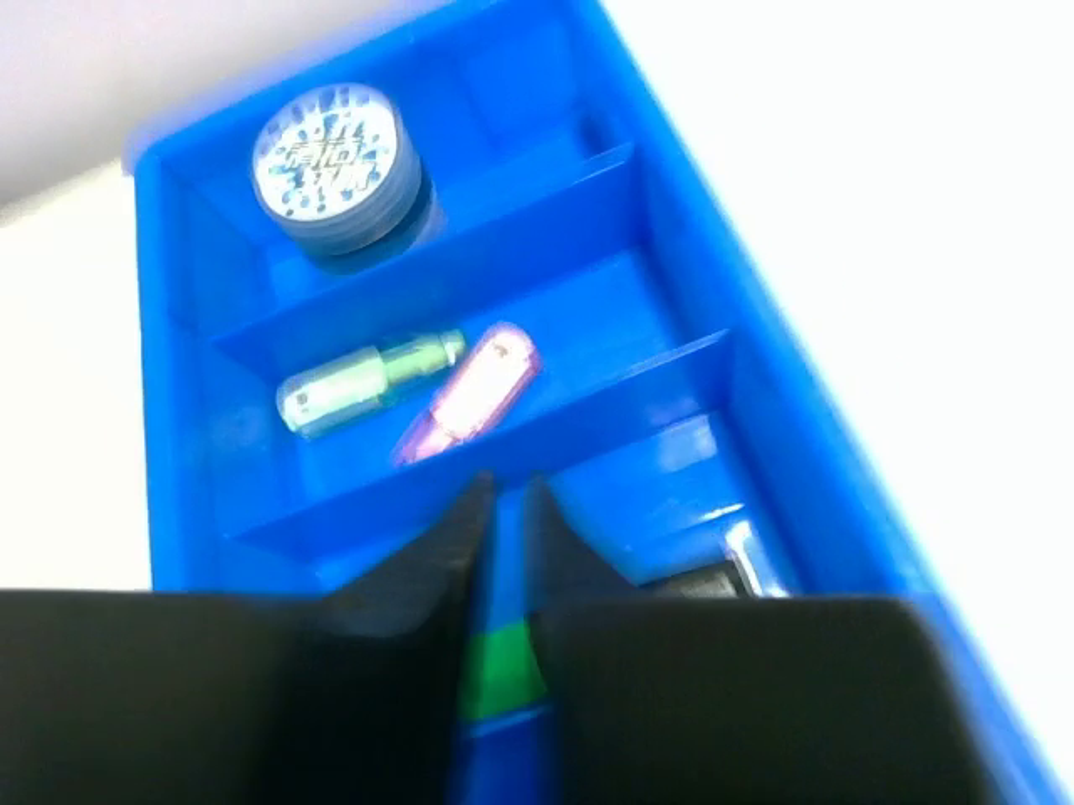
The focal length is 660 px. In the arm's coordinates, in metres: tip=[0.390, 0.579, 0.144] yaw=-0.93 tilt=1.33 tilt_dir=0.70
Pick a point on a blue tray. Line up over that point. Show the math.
Blue tray: at (680, 426)
Where the gripper would land: (584, 578)
Gap right in the image ≈ 0.040 m
Gap up in the image ≈ 0.057 m
Image right, in the arm's axes = (cos(yaw), sin(yaw)) = (cos(-0.93), sin(-0.93)) = (0.598, -0.802)
Image up, in the arm's axes = (-sin(yaw), cos(yaw)) = (0.802, 0.598)
Move = gap right * image right + gap up * image up = 0.040 * (0.598, -0.802) + 0.057 * (0.802, 0.598) = (0.070, 0.002) m
Target = tip + move = (0.390, 0.579) + (0.070, 0.002) = (0.460, 0.581) m
Distance to move = sqrt(0.070^2 + 0.002^2) = 0.070 m
Lined up already (within 0.02 m)? 0.070 >= 0.02, so no
